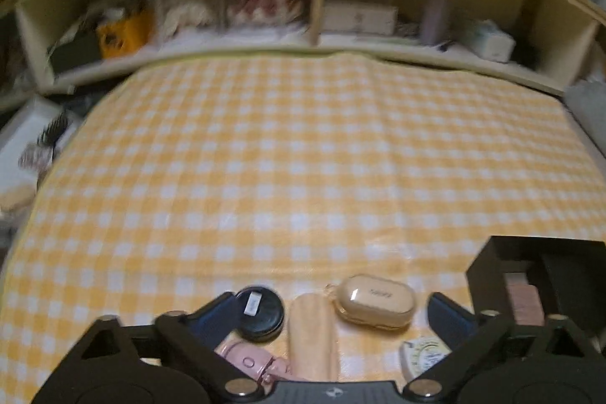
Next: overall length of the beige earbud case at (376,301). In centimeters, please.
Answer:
7.5 cm.
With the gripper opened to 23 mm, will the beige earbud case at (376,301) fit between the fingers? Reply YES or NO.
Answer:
NO.
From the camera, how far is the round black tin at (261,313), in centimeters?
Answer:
25.3 cm.
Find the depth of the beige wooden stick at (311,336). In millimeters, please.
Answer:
241 mm.
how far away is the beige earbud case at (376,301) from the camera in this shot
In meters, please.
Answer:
0.256 m.
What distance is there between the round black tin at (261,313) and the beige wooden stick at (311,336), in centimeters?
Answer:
4.7 cm.
